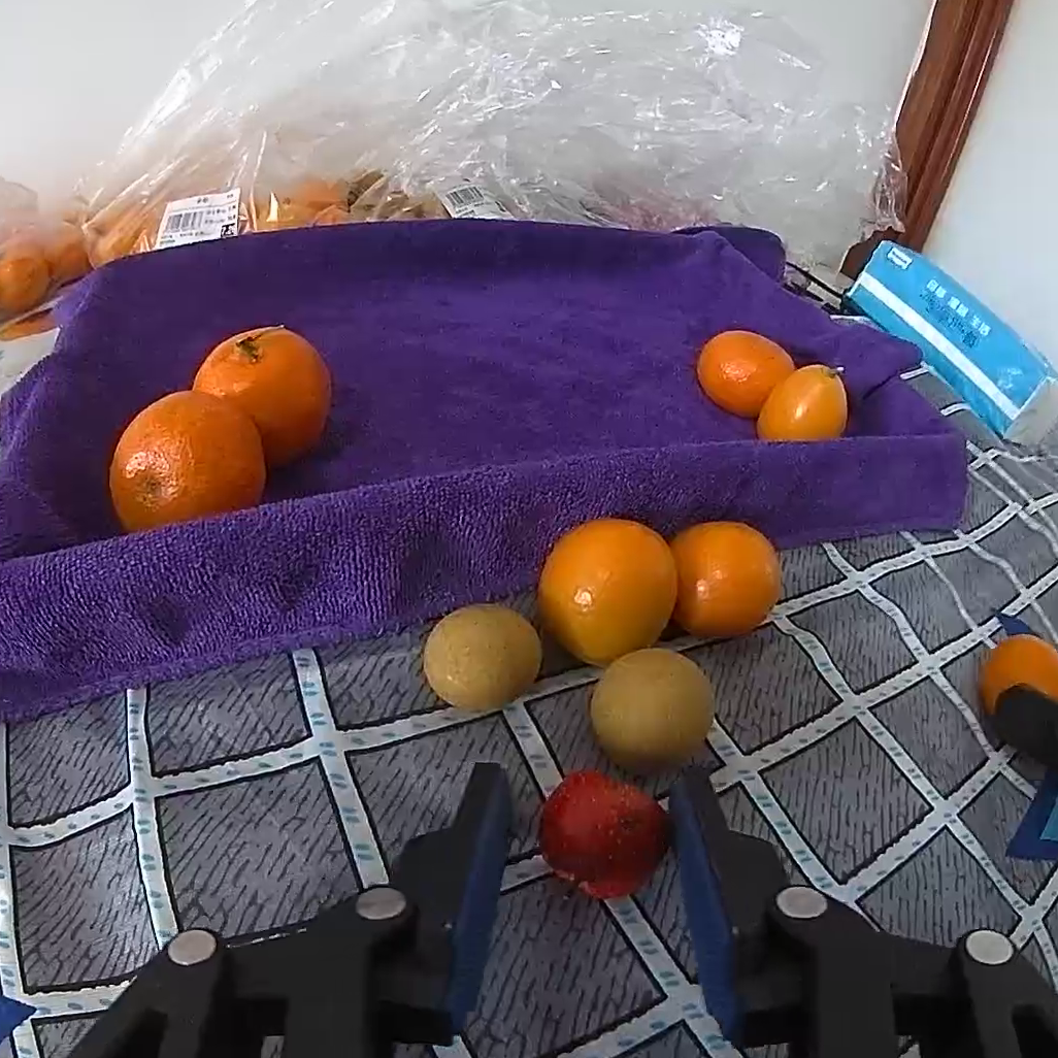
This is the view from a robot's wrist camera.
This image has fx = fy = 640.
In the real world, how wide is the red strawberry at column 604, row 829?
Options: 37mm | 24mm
24mm
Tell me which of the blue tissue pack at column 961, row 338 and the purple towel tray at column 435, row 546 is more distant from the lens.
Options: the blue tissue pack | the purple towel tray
the blue tissue pack
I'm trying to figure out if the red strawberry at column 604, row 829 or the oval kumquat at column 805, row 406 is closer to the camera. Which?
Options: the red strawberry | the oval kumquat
the red strawberry
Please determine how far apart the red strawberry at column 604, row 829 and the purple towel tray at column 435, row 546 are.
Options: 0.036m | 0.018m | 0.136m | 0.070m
0.070m
